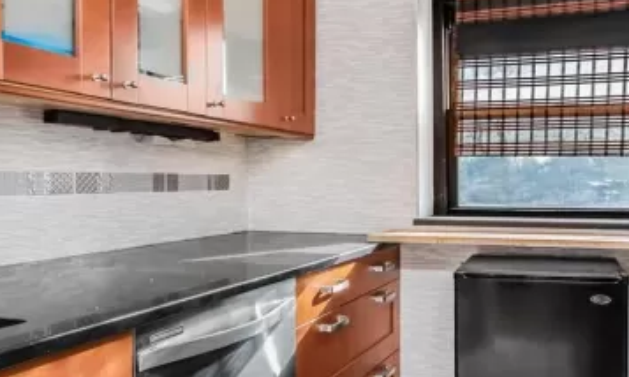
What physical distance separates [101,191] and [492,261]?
142cm

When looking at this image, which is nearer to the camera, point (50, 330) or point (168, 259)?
point (50, 330)

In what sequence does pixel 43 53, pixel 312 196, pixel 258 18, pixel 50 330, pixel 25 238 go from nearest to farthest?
pixel 50 330, pixel 43 53, pixel 25 238, pixel 258 18, pixel 312 196

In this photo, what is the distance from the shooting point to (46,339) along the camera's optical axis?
1126 mm

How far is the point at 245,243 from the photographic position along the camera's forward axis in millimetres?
2668

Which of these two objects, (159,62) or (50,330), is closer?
(50,330)

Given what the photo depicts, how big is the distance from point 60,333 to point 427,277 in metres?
2.08

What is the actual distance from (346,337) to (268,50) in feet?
3.71

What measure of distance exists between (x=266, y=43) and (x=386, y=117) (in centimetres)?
66

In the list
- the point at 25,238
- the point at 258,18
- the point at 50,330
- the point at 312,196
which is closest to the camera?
the point at 50,330

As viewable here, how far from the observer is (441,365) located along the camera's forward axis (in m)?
2.99

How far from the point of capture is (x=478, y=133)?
3.03 m

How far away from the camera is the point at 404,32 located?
305 centimetres

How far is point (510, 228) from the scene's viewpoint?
9.56 ft

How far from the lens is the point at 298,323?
2.03 metres

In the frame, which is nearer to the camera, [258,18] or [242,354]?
[242,354]

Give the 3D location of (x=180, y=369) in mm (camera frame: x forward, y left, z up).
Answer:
(1478, 281, -384)

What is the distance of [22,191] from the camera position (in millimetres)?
2038

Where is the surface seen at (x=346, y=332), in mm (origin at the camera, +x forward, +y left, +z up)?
(2401, -113, -501)

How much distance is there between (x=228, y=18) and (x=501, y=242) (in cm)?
131

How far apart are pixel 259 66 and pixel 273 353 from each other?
1210mm

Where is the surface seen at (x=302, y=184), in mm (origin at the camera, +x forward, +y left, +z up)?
(3216, 52, 18)

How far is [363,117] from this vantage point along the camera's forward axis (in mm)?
3111
